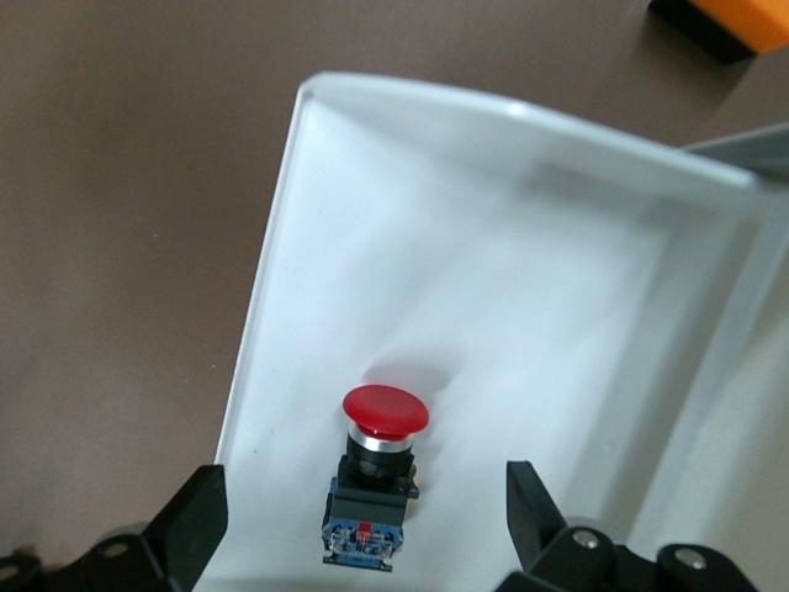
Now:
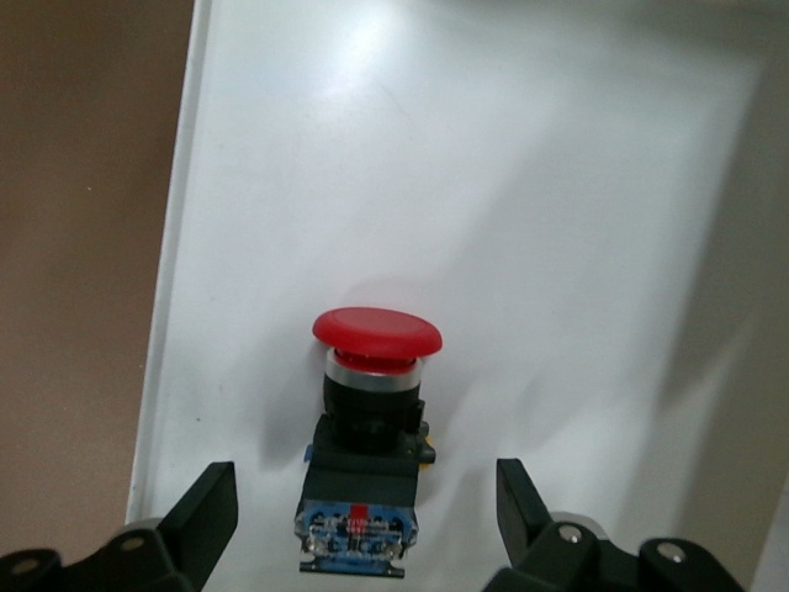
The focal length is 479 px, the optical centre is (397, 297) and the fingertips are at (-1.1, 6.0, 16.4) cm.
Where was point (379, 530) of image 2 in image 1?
[377, 540]
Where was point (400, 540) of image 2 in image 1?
[390, 547]
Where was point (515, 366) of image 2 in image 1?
[479, 433]
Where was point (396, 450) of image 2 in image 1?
[392, 487]
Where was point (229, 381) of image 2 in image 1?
[279, 427]
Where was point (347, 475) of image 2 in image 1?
[358, 503]
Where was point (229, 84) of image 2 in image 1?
[295, 228]
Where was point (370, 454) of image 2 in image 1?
[375, 491]
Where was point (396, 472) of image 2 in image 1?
[392, 504]
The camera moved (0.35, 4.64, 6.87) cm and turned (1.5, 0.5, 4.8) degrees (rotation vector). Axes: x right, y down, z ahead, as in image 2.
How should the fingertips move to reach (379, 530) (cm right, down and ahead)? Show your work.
Same point in image 1: (377, 540)
Lens distortion: small
Corrected for the turn = (377, 540) rotated by (-1.5, -0.5, -4.8) degrees = (394, 557)
Disparity in y = 557 - 530 = 27 px
Pixels from centre = 557 - 297 = 260 px
Depth = (focal length * move down - pixels from centre * move ahead) / disparity = (479 * 4.64 - 260 * 6.87) / 27 = (2222.56 - 1786.2) / 27 = 436.36 / 27 = 16.2 cm
Right of the camera = (x - centre x) * depth / focal length = (379 - 397) * 16.2 / 479 = -0.6 cm
Down from the camera = (y - centre y) * depth / focal length = (530 - 297) * 16.2 / 479 = 7.9 cm
Offset = (right, down, depth) - fingertips = (-0.6, 7.9, 16.2) - (-1.1, 6.0, 16.4) = (0.5, 1.9, -0.2) cm
Between the fingers? maybe
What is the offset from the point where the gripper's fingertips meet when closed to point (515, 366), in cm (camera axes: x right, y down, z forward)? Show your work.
Same point in image 1: (479, 433)
Lens distortion: small
Corrected for the turn = (479, 433) rotated by (-1.5, -0.5, -4.8) degrees = (487, 439)
Disparity in y = 439 - 366 = 73 px
Pixels from centre = 439 - 297 = 142 px
Depth = (focal length * move down - pixels from centre * move ahead) / disparity = (479 * 4.64 - 142 * 6.87) / 73 = (2222.56 - 975.54) / 73 = 1247.02 / 73 = 17.1 cm
Right of the camera = (x - centre x) * depth / focal length = (515 - 397) * 17.1 / 479 = 4.2 cm
Down from the camera = (y - centre y) * depth / focal length = (366 - 297) * 17.1 / 479 = 2.5 cm
Offset = (right, down, depth) - fingertips = (4.2, 2.5, 17.1) - (-1.1, 6.0, 16.4) = (5.3, -3.5, 0.7) cm
Between the fingers? no
